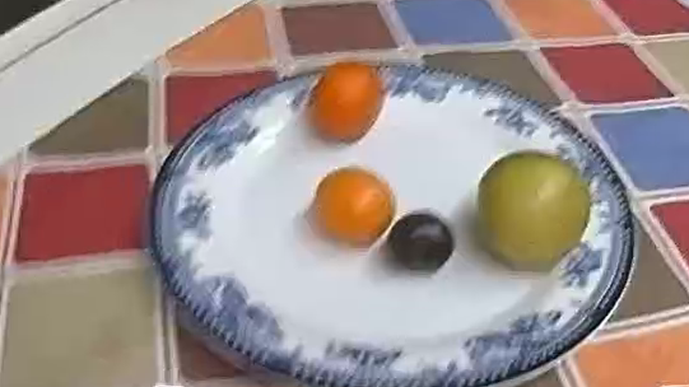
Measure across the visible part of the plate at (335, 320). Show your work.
Actual span ≈ 21.4 cm
Edges: (150, 235), (633, 235)
Apparent span = 633 - 150 = 483 px
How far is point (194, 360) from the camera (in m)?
0.296
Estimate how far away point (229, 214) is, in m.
0.351
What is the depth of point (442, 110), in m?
0.419
